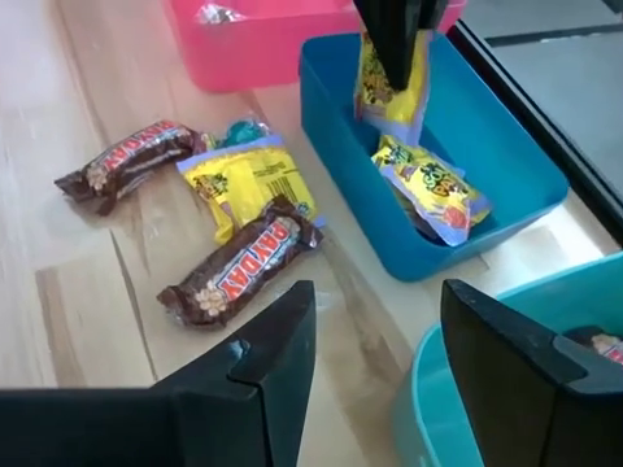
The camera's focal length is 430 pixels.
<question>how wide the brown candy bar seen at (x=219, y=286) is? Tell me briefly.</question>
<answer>Around 33mm across.</answer>
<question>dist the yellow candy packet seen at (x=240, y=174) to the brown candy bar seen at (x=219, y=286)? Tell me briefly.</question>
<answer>Around 87mm.</answer>
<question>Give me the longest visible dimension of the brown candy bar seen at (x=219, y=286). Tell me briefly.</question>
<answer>96mm.</answer>
